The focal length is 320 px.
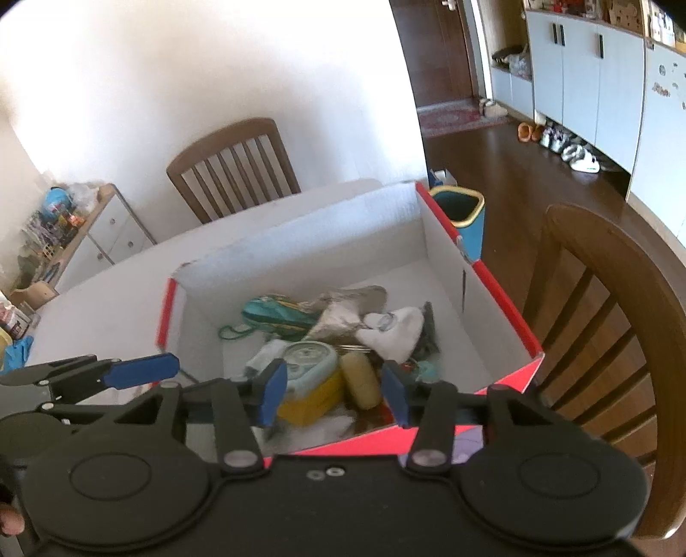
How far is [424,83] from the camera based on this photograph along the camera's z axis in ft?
7.373

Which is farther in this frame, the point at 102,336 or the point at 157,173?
the point at 157,173

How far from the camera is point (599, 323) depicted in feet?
1.075

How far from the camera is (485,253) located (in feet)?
4.255

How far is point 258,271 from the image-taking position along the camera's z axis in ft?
1.101

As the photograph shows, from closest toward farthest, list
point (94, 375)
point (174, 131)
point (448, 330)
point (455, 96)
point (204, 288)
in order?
point (94, 375) → point (448, 330) → point (204, 288) → point (174, 131) → point (455, 96)

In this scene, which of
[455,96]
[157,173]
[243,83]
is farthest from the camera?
[455,96]

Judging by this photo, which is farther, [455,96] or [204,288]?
[455,96]

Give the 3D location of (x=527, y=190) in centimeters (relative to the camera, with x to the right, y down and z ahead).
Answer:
(105.7, -57.0, 147.8)

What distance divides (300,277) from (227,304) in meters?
0.092

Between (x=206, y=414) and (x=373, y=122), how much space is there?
123.3cm

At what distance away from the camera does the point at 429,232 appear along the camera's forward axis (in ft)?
1.015

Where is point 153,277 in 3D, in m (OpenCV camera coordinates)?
(-0.344, -0.029, 0.532)

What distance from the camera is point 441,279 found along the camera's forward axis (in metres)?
0.328

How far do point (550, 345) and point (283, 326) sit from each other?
457mm

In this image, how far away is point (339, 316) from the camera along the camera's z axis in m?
0.290

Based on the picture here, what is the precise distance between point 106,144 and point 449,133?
2195 millimetres

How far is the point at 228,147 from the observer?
1019 mm

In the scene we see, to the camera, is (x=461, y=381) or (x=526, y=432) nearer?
(x=526, y=432)

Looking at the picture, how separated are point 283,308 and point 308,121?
3.265ft

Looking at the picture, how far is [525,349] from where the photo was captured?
167 millimetres

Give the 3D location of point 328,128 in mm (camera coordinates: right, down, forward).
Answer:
(-29, -621, 1095)

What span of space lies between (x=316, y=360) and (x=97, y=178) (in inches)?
55.29
